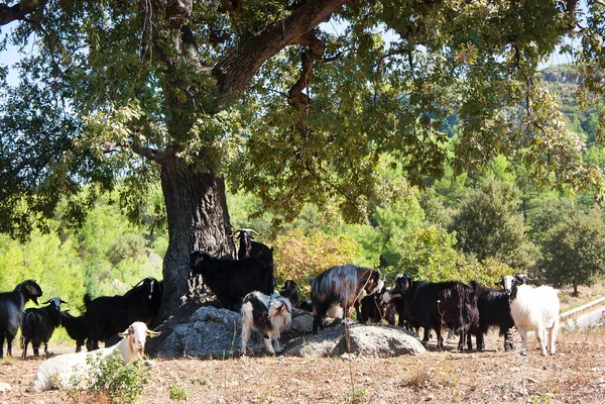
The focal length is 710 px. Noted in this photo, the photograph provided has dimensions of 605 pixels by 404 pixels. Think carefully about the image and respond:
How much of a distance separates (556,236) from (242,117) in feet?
132

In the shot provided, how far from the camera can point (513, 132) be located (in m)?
13.7

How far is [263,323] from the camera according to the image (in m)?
10.9

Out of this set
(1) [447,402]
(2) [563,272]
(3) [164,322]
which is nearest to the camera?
(1) [447,402]

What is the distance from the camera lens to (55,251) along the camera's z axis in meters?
30.6

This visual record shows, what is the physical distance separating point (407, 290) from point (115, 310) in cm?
545

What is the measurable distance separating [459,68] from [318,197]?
22.4ft

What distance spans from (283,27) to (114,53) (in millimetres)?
3046

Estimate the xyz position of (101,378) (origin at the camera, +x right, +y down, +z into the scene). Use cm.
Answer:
(-210, 184, 745)

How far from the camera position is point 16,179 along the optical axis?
1348 centimetres

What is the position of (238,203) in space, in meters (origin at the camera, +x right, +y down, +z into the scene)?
(-4.32, 0.10, 48.09)

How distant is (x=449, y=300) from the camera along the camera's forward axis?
11.9m

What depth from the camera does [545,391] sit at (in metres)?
7.76

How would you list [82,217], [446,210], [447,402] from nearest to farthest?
[447,402]
[82,217]
[446,210]

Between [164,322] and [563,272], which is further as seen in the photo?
[563,272]

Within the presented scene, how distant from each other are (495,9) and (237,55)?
480 centimetres

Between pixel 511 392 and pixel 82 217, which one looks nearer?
pixel 511 392

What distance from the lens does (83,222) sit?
16.0m

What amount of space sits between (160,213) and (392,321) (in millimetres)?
6440

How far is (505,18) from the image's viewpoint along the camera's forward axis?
1299 centimetres

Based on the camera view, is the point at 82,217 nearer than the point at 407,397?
No

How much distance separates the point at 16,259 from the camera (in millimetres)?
26781

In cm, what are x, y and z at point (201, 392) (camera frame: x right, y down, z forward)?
(-118, 221, 827)
